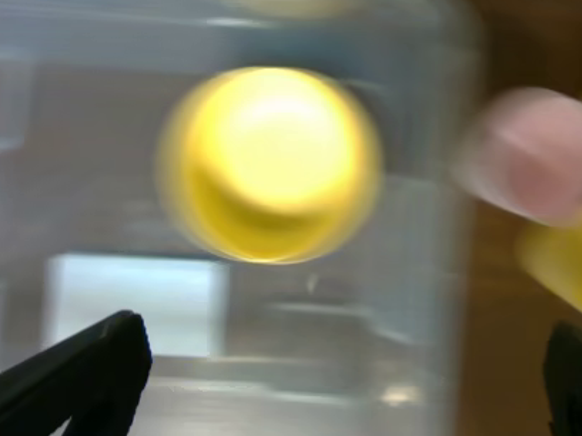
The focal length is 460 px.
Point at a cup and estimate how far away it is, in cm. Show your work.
Position in the image: (270, 161)
Edge pixels: (270, 67), (270, 262)
Apparent span = 262 - 67 = 195 px
Physical span ≈ 11.9 cm
Distance from the camera = focal length × physical span / apparent span = 460 × 11.9 / 195 = 28.1 cm
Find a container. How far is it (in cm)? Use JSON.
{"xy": [32, 117], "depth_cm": 34.6}
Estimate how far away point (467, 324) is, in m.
0.354
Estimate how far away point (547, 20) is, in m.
0.362
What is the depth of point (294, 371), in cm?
34.9
